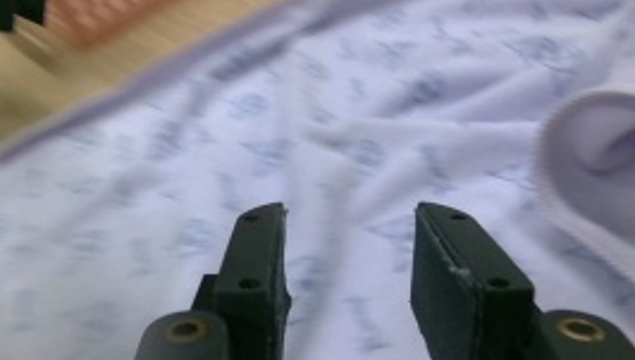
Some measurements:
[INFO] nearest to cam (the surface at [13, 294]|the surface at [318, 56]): The surface at [13, 294]
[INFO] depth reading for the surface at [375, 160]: 270 millimetres
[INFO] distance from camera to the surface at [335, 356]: 194 millimetres
